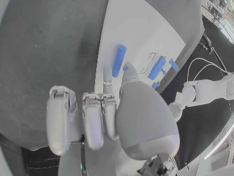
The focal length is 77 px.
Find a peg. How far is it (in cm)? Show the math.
Position in the image: (119, 60)
Edge pixels: (113, 77), (122, 45)
Apparent size = sqrt((122 - 113)**2 + (77 - 45)**2) = 33 px
Physical size ~ 5.7 cm
Distance from the camera = focal length * physical size / apparent size = 77 * 5.7 / 33 = 13.3 cm
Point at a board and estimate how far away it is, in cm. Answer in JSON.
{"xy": [138, 22], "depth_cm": 11.2}
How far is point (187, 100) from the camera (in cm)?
31.2
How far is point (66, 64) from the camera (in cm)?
9.8
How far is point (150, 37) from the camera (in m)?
0.149
